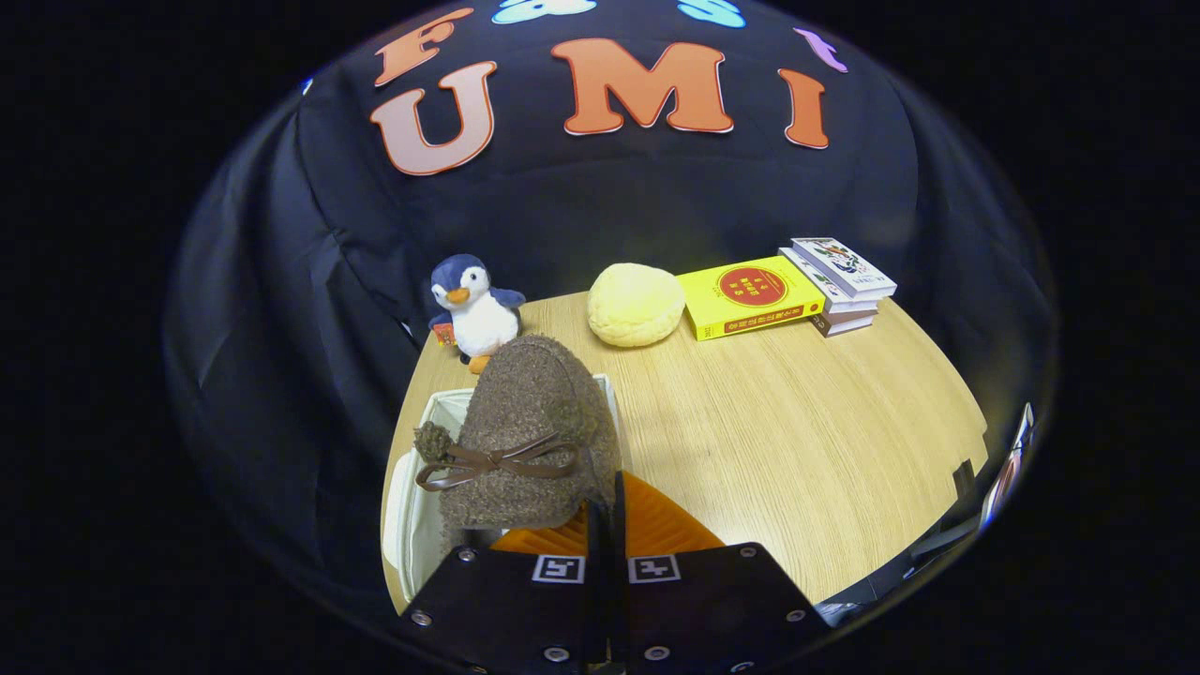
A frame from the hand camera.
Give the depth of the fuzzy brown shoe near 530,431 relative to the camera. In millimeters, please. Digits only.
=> 124
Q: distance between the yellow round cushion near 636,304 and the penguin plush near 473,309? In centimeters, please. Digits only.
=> 26.4
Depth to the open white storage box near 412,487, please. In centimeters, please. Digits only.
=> 19.8
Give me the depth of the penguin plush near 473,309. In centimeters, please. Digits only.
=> 47.1
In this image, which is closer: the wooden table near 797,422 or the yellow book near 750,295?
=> wooden table
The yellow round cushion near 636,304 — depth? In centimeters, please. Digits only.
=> 45.5
